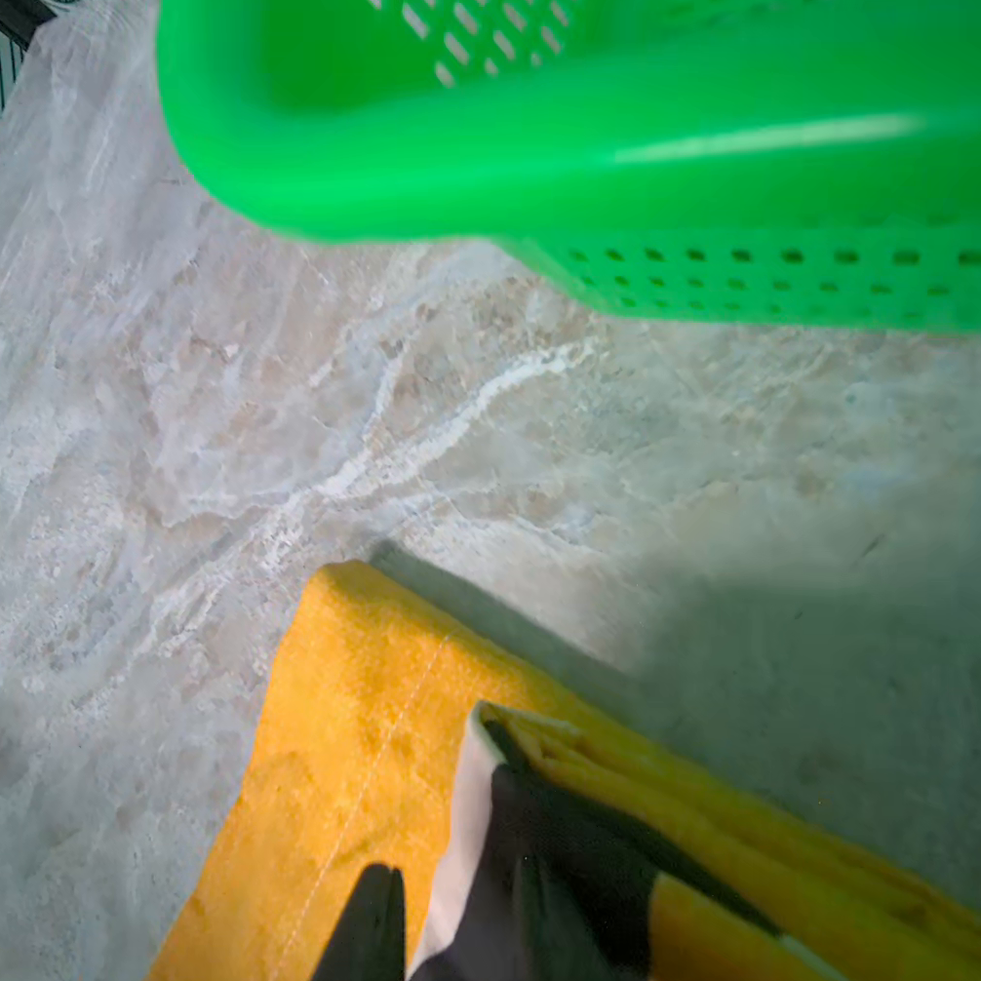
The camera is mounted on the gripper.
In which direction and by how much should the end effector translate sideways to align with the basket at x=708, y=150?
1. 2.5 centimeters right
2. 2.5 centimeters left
1
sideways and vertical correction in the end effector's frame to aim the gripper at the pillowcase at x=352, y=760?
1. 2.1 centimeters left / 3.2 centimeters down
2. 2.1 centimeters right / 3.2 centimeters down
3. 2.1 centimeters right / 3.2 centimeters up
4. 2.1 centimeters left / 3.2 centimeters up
1
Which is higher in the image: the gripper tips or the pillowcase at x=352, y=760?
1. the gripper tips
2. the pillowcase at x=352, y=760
2
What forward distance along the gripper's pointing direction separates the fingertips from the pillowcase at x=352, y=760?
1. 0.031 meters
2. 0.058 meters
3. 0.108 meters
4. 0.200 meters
2
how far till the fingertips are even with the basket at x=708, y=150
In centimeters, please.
0.6 centimeters.
